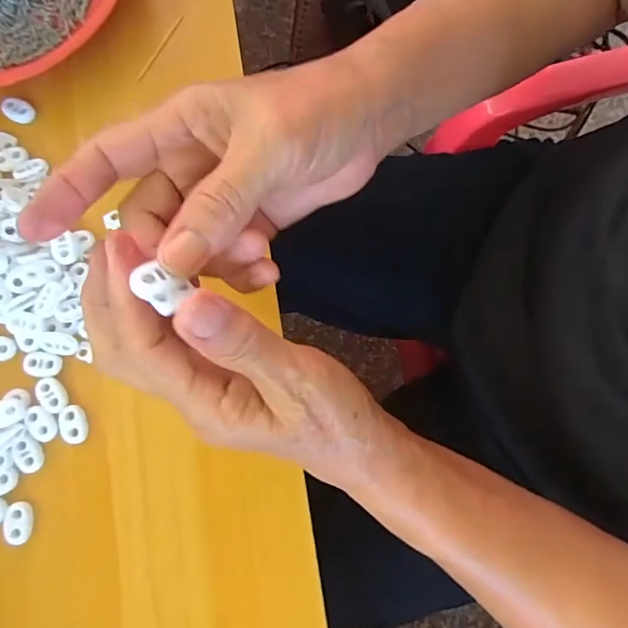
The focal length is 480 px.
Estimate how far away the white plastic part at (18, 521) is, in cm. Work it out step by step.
Opposite edges: (18, 501), (18, 546)
Actual span ≈ 2.6 cm
Apparent span = 546 − 501 = 45 px
Distance from the camera = focal length × actual span ÷ apparent span = 480 × 2.6 ÷ 45 = 27.7 cm
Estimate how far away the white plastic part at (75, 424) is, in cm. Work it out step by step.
Opposite edges: (72, 404), (72, 445)
Actual span ≈ 2.4 cm
Apparent span = 445 − 404 = 41 px
Distance from the camera = focal length × actual span ÷ apparent span = 480 × 2.4 ÷ 41 = 28.1 cm
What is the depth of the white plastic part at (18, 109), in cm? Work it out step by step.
Opposite edges: (0, 103), (35, 118)
Actual span ≈ 2.6 cm
Apparent span = √((35 − 0)² + (118 − 103)²) = 38 px
Distance from the camera = focal length × actual span ÷ apparent span = 480 × 2.6 ÷ 38 = 32.8 cm
